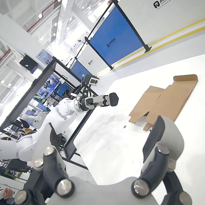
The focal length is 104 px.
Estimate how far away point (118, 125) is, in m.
0.48
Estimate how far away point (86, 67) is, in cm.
321.1
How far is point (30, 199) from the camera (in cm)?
6.0
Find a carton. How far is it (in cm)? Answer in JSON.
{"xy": [166, 100], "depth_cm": 33.1}
